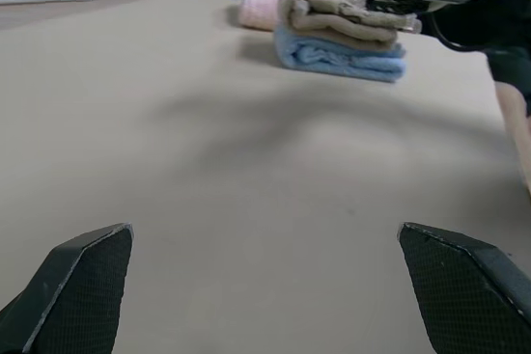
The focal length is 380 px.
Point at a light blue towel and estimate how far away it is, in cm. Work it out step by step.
Location: (300, 52)
Edges: (275, 45), (405, 66)
Span in the image = √((405 − 275)² + (66 − 45)²) = 132 px
Real span ≈ 15.7 cm
Depth = focal length × real span ÷ span in the image = 380 × 15.7 ÷ 132 = 45.2 cm
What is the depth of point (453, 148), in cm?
33.0
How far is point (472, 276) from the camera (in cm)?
7.1
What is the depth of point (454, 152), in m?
0.32
